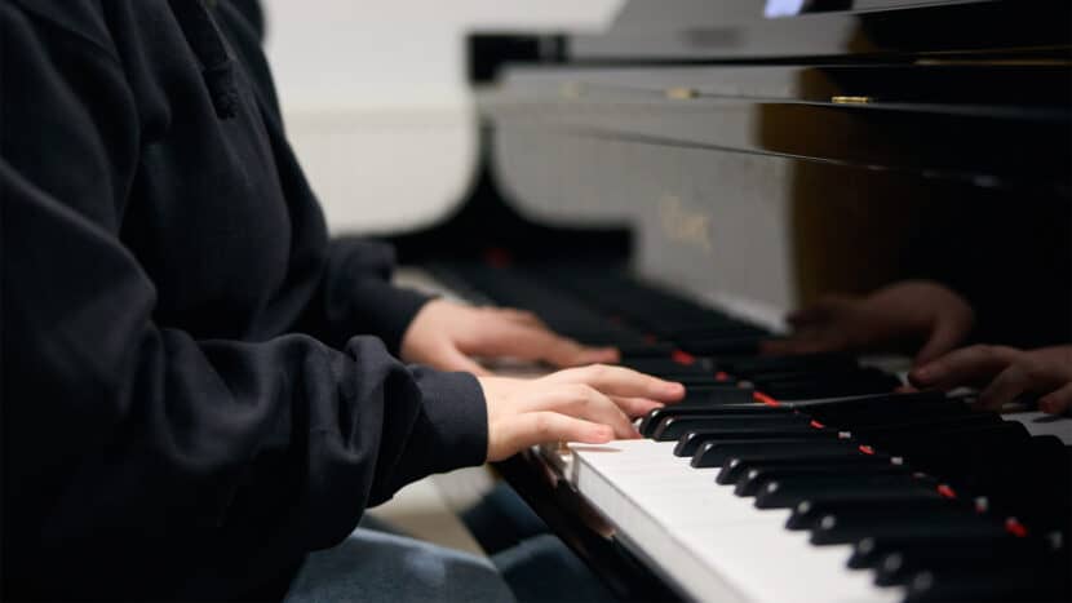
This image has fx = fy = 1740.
Hey, how wide's the black piano key @ (902, 527)?
-> 0.010m.
How long do you think the black piano key @ (902, 527) is?
A) 0.055m
B) 0.099m
-> B
i need the depth for the black piano key @ (902, 527)
A) 0.909m
B) 0.525m
-> A
